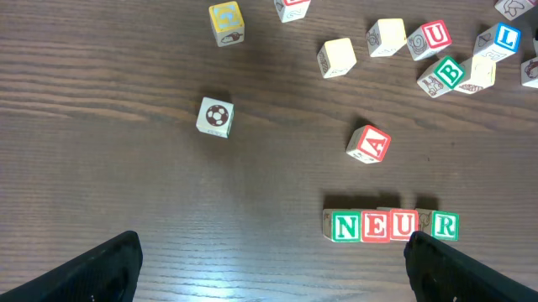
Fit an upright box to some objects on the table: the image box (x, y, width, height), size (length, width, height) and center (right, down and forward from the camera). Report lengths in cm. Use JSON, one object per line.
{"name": "wooden letter block", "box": [323, 209, 38, 33], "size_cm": [3.2, 3.0, 3.0], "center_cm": [7.2, 7.6, 27.9]}
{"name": "wooden letter block", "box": [346, 125, 45, 39], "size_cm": [3.3, 3.2, 3.1], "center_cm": [10.4, -0.6, 29.3]}
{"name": "wooden letter block", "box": [318, 38, 38, 41], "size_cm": [3.2, 3.1, 3.2], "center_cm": [7.3, -10.0, 30.2]}
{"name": "wooden letter block", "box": [367, 18, 40, 39], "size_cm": [3.3, 3.0, 3.2], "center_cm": [13.4, -12.8, 31.2]}
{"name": "wooden letter block", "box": [417, 56, 48, 42], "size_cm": [3.3, 3.1, 3.1], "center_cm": [19.7, -8.6, 31.4]}
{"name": "wooden letter block", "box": [455, 56, 41, 38], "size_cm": [3.4, 3.3, 3.1], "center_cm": [23.8, -8.8, 31.9]}

